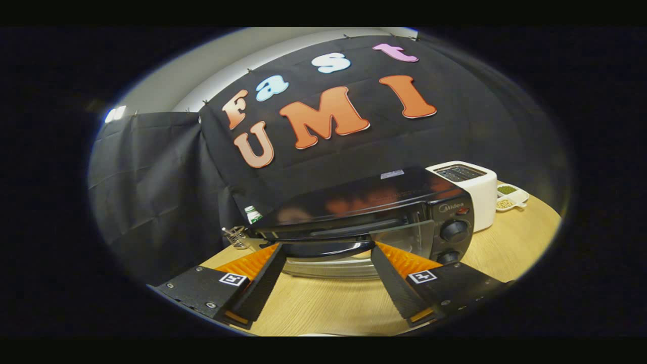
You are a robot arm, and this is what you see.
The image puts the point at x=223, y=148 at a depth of 62 cm.
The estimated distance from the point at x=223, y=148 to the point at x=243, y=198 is 43 cm.
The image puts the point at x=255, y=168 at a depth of 74 cm.
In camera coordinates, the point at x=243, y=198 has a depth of 69 cm.
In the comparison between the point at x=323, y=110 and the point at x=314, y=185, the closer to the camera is the point at x=323, y=110.
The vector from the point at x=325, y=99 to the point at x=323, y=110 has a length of 9 cm.
